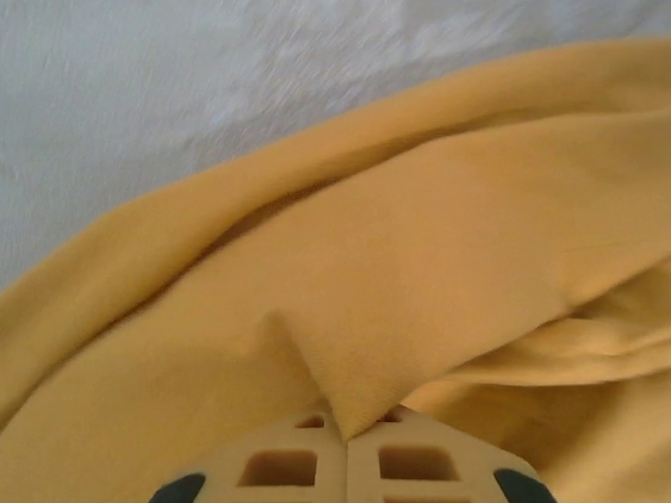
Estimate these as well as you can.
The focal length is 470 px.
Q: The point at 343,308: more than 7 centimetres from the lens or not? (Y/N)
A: Y
